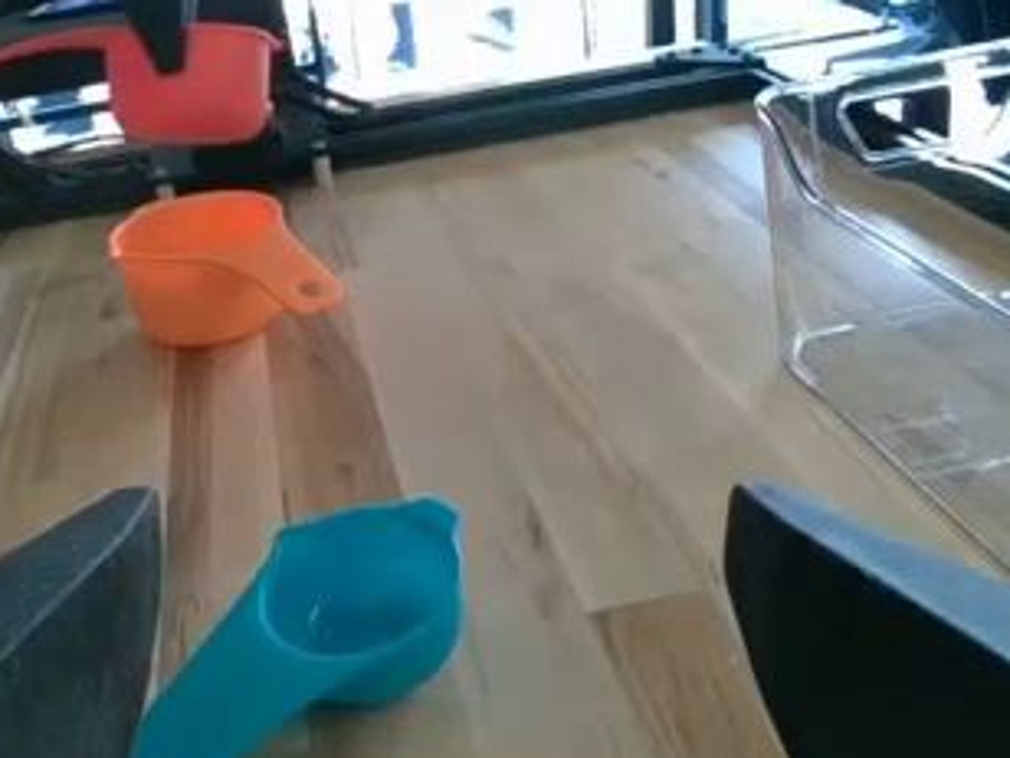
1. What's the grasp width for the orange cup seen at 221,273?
8.3 cm.
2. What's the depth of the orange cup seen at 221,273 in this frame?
49.4 cm.
